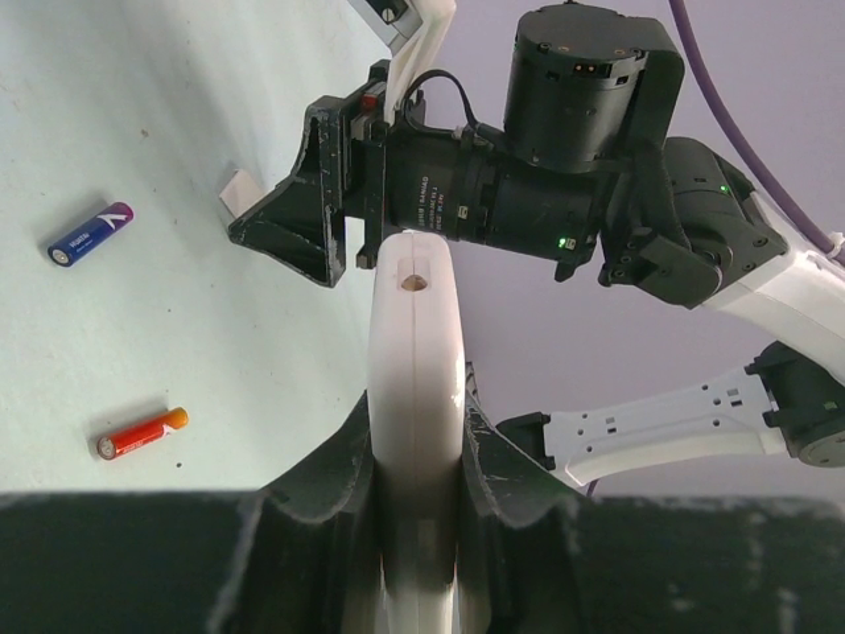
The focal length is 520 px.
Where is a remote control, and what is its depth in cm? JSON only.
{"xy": [416, 383], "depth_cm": 8.9}
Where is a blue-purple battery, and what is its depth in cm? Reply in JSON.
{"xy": [90, 234], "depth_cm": 21.5}
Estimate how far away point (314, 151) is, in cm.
25.7
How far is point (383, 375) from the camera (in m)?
0.089
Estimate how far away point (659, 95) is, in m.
0.222
